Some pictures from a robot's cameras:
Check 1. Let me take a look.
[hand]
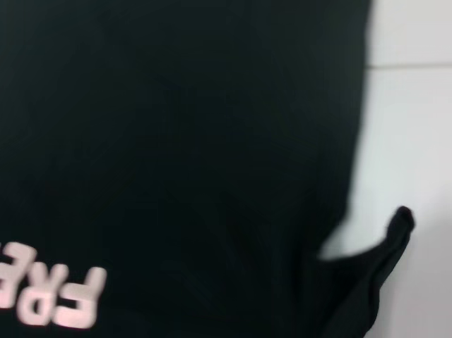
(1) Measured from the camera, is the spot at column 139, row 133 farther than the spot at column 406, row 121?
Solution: yep
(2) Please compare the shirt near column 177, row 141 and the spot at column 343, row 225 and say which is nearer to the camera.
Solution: the spot at column 343, row 225
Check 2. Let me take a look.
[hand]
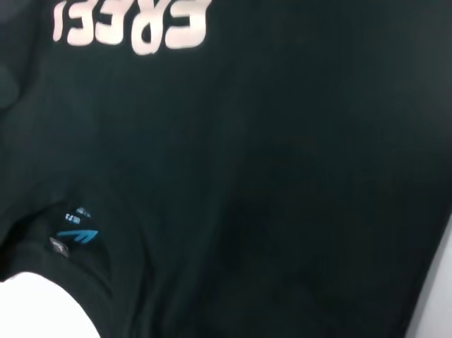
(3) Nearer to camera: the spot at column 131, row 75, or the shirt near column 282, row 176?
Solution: the shirt near column 282, row 176
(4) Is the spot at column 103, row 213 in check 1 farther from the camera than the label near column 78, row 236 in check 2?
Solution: yep
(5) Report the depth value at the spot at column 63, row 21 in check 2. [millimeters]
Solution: ~366 mm
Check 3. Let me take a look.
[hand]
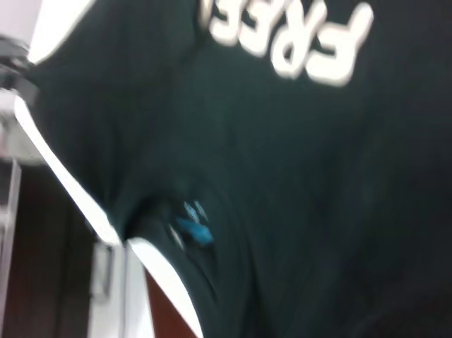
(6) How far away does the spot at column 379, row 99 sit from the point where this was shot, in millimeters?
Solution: ~248 mm
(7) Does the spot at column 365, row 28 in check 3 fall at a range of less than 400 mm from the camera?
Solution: yep
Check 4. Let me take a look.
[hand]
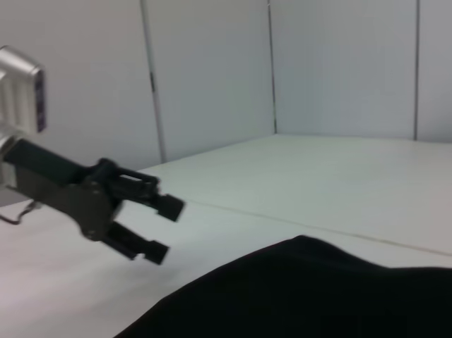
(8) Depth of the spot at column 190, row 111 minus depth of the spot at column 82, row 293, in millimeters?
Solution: ~639 mm
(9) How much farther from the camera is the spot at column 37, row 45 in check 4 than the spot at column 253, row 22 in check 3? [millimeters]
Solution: 482 mm
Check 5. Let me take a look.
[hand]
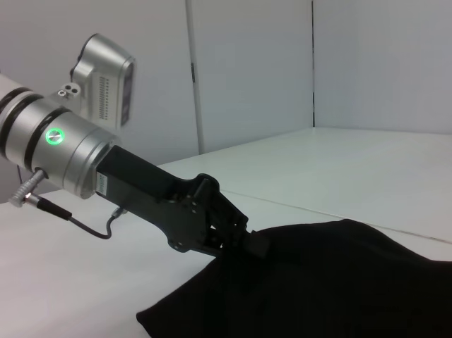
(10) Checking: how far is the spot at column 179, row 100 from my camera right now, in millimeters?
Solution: ~972 mm
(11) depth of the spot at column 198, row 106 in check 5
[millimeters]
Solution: ~1003 mm
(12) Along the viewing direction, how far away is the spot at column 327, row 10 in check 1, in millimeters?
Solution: ~376 mm
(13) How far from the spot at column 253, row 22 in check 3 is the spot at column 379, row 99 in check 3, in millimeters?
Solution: ~128 mm
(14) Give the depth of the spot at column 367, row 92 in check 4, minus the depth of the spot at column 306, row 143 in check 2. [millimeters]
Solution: 820 mm
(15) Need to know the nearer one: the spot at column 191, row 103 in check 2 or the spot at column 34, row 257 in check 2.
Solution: the spot at column 191, row 103 in check 2
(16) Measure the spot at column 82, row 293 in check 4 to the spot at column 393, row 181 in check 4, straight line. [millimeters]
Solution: ~503 mm
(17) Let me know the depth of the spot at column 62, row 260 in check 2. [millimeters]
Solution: ~310 mm
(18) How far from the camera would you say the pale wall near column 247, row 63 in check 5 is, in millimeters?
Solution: ~1062 mm
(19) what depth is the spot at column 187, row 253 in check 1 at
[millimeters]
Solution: ~318 mm
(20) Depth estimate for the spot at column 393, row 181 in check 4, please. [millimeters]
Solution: ~693 mm
